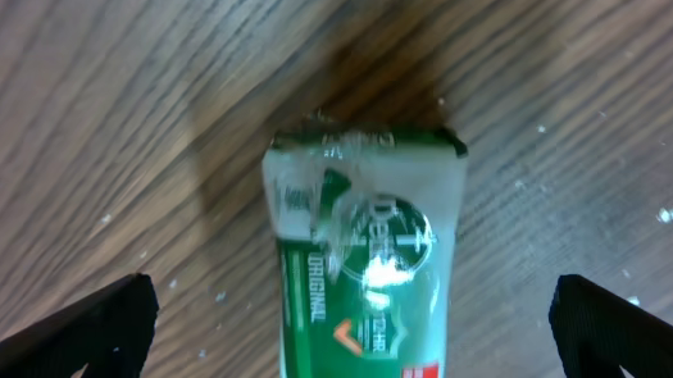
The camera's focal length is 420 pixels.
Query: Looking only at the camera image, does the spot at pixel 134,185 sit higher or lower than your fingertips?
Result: higher
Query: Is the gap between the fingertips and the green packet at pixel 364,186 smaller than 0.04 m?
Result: yes
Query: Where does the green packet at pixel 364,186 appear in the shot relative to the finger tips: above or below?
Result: above
